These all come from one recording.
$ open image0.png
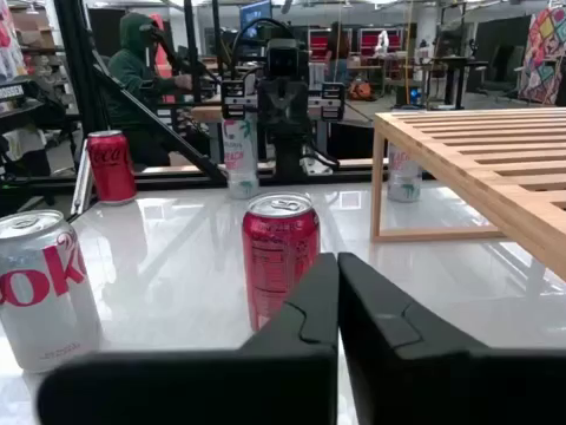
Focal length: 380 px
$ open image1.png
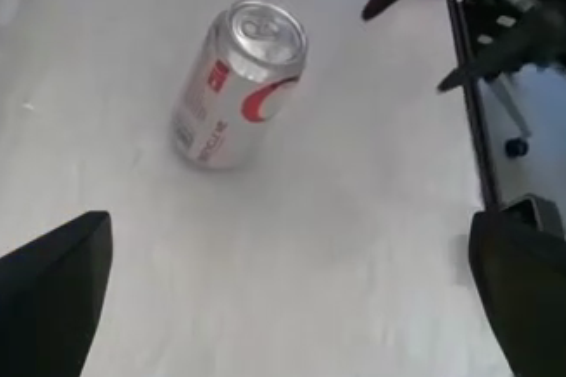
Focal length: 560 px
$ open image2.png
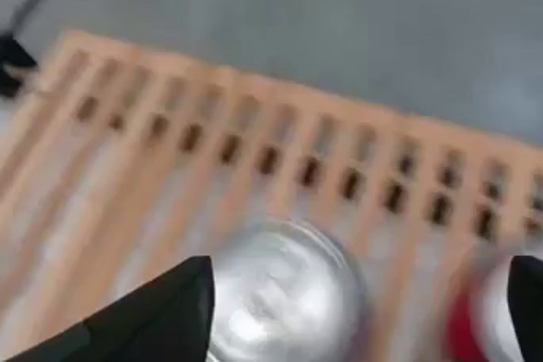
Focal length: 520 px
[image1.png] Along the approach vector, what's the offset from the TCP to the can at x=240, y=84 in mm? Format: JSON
{"result_mm": 237}
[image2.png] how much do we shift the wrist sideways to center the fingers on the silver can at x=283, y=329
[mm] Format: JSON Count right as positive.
{"right_mm": -22}
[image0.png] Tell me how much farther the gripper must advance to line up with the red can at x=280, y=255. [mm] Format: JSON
{"result_mm": 140}
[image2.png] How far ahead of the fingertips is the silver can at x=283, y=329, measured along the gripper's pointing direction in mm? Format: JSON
{"result_mm": 43}
